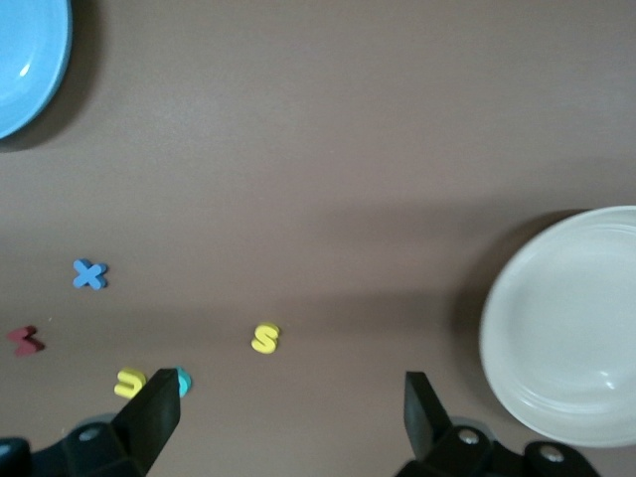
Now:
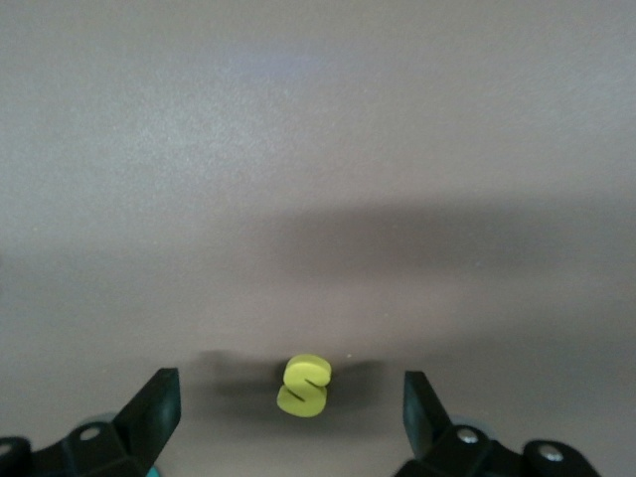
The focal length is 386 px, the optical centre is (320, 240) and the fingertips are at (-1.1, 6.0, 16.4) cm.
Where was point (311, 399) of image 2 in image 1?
[268, 344]
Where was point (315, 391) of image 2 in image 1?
[270, 340]
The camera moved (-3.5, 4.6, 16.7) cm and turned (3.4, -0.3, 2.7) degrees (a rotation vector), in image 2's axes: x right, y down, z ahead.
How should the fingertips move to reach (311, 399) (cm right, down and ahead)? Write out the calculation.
Match in image 1: (268, 344)
Lens distortion: small
Corrected for the turn = (268, 344) rotated by (-3.4, 0.3, -2.7) degrees = (275, 371)
Parallax in x = 275 − 311 = -36 px
Pixels from centre = 275 − 320 = -45 px
Depth = (focal length × move right − pixels from centre × move ahead) / parallax = (386 × (-3.5) − (-45) × 16.7) / (-36) = (-1351 − (-751.5)) / (-36) = -599.5 / (-36) = 16.7 cm
Right of the camera = (x − centre x) × depth / focal length = (311 − 320) × 16.7 / 386 = -0.4 cm
Down from the camera = (y − centre y) × depth / focal length = (399 − 240) × 16.7 / 386 = 6.9 cm
From the fingertips = (right, down, depth) − fingertips = (-0.4, 6.9, 16.7) − (-1.1, 6.0, 16.4) = (0.7, 0.9, 0.3) cm
Between the fingers? yes
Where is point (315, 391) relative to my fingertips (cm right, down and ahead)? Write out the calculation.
Match in image 1: (270, 340)
Lens distortion: small
Corrected for the turn = (270, 340) rotated by (-3.4, 0.3, -2.7) degrees = (277, 367)
Parallax in x = 277 − 315 = -38 px
Pixels from centre = 277 − 320 = -43 px
Depth = (focal length × move right − pixels from centre × move ahead) / parallax = (386 × (-3.5) − (-43) × 16.7) / (-38) = (-1351 − (-718.1)) / (-38) = -632.9 / (-38) = 16.7 cm
Right of the camera = (x − centre x) × depth / focal length = (315 − 320) × 16.7 / 386 = -0.2 cm
Down from the camera = (y − centre y) × depth / focal length = (391 − 240) × 16.7 / 386 = 6.5 cm
From the fingertips = (right, down, depth) − fingertips = (-0.2, 6.5, 16.7) − (-1.1, 6.0, 16.4) = (0.9, 0.5, 0.3) cm
Between the fingers? yes
